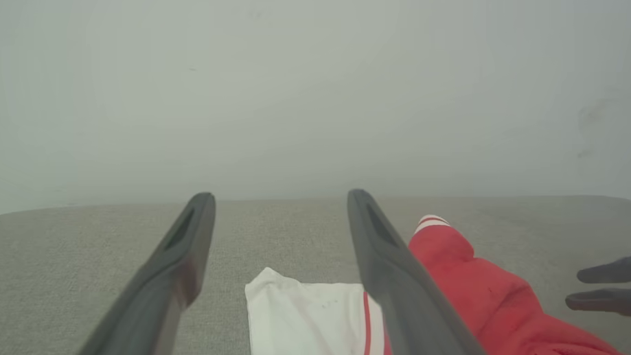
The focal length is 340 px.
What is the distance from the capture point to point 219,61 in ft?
1.82

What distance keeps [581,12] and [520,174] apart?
0.34 m

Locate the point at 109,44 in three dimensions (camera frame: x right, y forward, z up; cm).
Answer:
(-33.0, 51.1, 21.4)

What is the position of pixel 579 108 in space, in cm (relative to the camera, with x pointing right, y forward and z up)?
(56.6, 73.5, 14.8)

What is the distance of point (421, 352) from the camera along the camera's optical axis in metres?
0.06

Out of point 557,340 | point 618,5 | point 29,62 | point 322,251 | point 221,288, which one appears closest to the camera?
point 557,340

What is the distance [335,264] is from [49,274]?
28.1 centimetres

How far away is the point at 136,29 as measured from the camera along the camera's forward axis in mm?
511

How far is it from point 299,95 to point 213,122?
0.532 ft

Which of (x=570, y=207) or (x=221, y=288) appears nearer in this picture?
(x=221, y=288)

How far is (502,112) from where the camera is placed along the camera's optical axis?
2.302 feet

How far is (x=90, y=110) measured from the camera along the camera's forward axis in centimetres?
54.7

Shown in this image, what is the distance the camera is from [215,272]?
0.32m

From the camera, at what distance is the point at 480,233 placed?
1.416ft

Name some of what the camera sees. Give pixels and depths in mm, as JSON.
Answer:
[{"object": "sleeve", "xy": [311, 338], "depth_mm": 260}]

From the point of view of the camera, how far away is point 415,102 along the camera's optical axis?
0.66 meters

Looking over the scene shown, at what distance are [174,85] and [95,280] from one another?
14.29 inches

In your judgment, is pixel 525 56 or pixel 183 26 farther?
pixel 525 56
